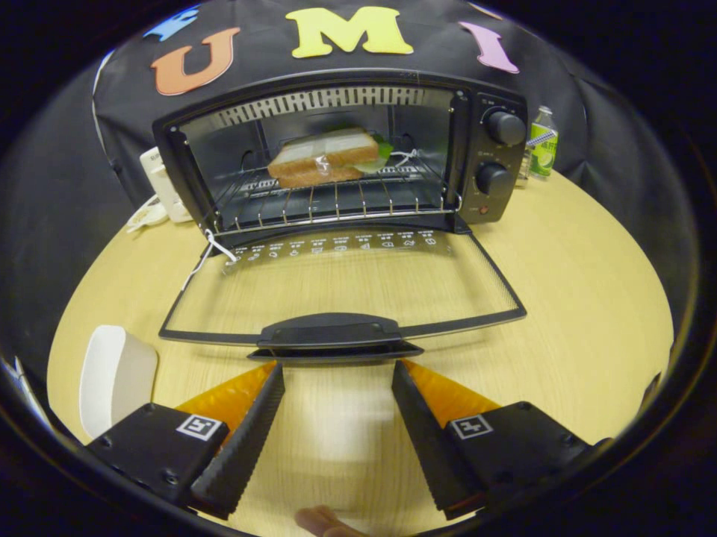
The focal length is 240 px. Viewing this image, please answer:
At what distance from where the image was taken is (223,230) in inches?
8.56

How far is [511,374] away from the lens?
0.446ft

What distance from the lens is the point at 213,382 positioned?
139mm

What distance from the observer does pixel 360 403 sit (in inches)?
5.23

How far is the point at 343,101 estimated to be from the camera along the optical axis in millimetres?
190

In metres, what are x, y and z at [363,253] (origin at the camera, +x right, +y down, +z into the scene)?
(0.005, -0.017, 0.232)

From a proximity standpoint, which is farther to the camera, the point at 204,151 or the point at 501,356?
the point at 204,151

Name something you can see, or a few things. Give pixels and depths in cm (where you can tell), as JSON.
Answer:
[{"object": "sandwich", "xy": [323, 159], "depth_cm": 18.0}, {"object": "black handle", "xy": [334, 332], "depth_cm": 13.3}, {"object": "small green-labelled bottle", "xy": [544, 148]}, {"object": "round wooden table", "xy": [588, 298]}, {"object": "cable", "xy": [154, 217]}, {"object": "black toaster oven", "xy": [490, 161], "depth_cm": 16.8}]

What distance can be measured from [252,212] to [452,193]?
0.203 metres

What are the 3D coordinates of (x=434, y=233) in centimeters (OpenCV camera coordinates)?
(8.0, -4.3, 24.8)

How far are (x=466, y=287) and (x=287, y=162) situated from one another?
7.65 inches

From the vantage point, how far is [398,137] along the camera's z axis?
0.992 ft

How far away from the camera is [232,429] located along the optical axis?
6.6 centimetres

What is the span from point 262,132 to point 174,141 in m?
0.213

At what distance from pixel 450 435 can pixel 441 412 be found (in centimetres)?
2.2

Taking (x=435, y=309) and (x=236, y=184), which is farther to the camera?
(x=236, y=184)

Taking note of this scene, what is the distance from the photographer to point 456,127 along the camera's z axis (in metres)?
0.152

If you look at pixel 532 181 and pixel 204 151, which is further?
pixel 532 181
